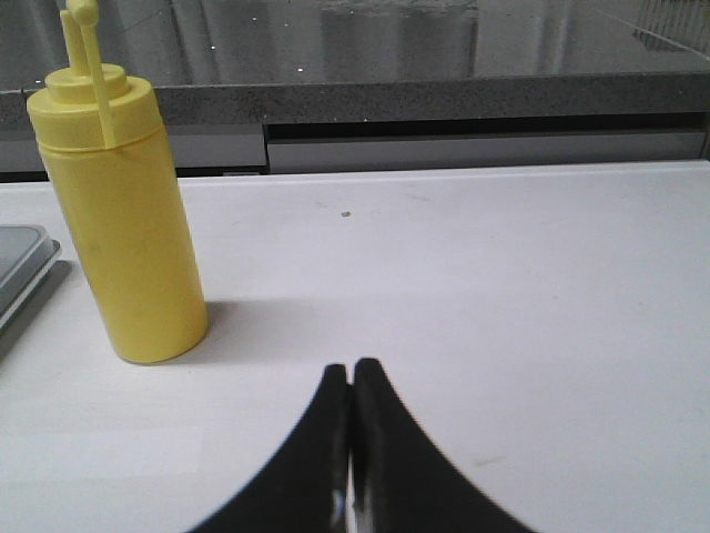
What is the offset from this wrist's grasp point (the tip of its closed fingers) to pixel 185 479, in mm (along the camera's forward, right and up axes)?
(159, -86, -81)

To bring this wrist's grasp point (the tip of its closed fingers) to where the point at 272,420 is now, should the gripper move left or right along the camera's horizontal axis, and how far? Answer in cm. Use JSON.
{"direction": "left", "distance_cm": 4.7}

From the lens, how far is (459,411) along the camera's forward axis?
0.306 metres

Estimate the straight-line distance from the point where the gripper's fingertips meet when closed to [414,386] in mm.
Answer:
214

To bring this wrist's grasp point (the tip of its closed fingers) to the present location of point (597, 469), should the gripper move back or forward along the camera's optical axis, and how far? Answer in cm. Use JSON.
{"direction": "forward", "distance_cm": 15.5}

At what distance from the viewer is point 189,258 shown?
0.334 meters

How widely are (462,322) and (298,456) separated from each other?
0.304m

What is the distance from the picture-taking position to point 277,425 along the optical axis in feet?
0.989

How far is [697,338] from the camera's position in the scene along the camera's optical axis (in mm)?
349

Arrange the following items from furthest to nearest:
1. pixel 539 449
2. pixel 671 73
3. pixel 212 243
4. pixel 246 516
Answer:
1. pixel 671 73
2. pixel 212 243
3. pixel 539 449
4. pixel 246 516

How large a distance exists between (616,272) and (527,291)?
74 mm

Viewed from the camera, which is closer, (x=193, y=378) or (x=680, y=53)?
(x=193, y=378)

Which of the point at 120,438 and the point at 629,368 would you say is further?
the point at 629,368

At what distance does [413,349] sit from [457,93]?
28.4cm

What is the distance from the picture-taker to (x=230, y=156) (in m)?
0.579

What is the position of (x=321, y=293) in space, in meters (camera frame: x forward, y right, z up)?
(0.403, -0.022, -0.029)

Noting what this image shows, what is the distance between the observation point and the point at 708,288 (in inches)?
15.45

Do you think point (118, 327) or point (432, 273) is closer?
point (118, 327)

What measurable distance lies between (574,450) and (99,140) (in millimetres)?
282

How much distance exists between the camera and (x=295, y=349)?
0.353m

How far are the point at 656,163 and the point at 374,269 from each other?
1.136 feet

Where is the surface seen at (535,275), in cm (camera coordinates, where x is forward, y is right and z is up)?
(41.1, 13.8, -1.7)

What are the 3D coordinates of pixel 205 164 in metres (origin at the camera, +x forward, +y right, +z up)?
(0.584, -0.155, 0.095)

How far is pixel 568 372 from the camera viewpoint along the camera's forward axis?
328 mm

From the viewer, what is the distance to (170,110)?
0.536m

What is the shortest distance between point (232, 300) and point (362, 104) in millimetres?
242

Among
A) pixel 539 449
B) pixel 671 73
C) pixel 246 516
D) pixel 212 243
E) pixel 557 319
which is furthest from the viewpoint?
pixel 671 73
